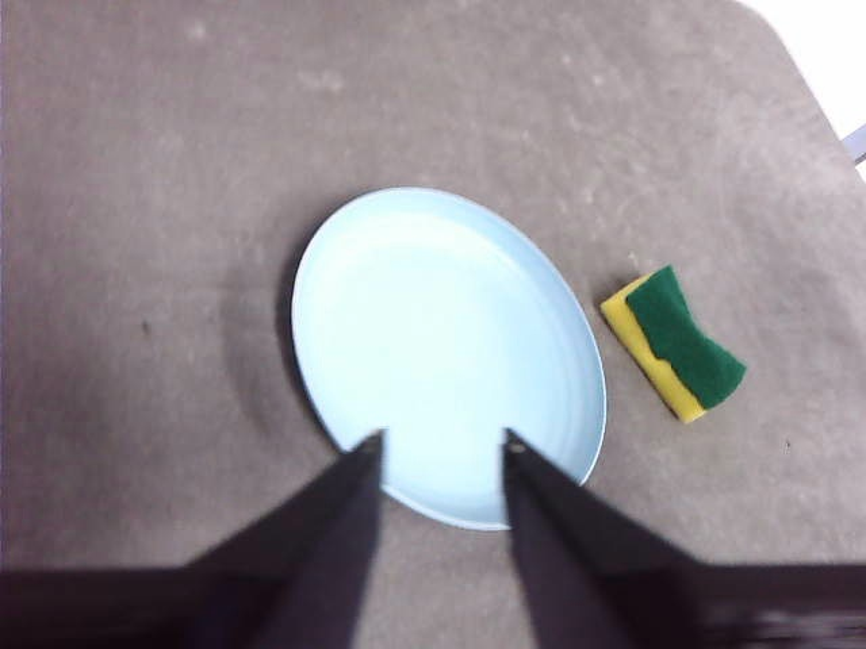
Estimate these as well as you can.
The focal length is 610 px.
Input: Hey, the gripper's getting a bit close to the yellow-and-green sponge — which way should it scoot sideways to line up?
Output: Right
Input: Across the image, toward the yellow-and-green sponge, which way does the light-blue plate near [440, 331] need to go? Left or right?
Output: Right
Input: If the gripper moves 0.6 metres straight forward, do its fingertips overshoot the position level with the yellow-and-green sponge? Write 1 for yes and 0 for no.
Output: 1
